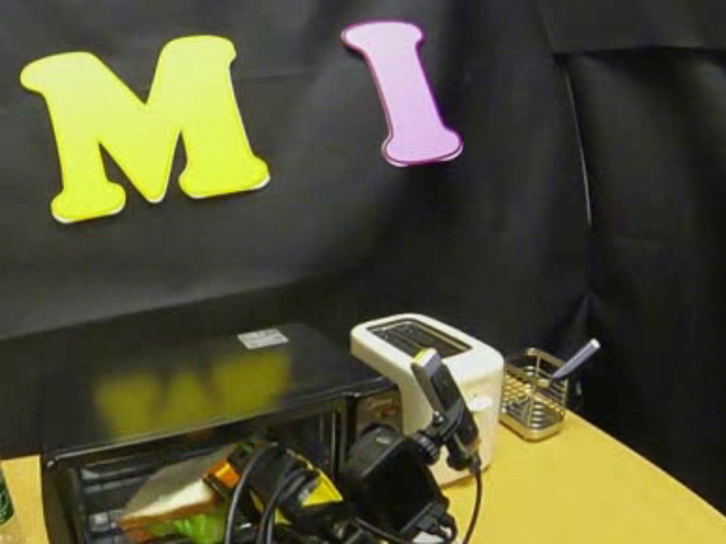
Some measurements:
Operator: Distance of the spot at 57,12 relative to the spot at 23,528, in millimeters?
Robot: approx. 837 mm
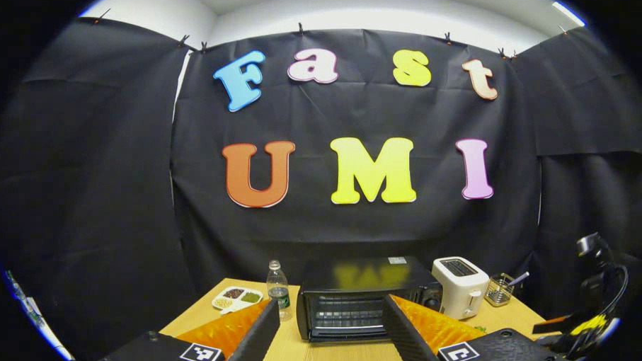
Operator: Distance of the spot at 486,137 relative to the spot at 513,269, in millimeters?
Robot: approx. 767 mm
